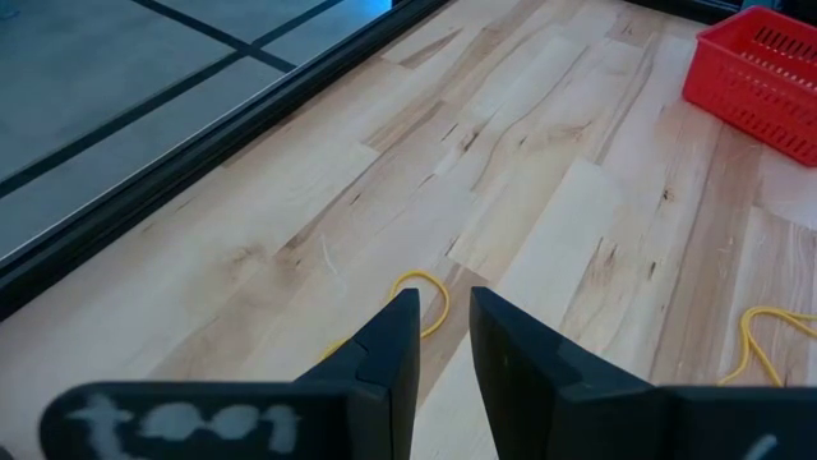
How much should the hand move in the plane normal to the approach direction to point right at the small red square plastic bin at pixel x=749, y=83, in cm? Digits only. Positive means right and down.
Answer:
[27.5, -5.7]
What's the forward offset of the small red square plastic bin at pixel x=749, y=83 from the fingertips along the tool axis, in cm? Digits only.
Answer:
27.3
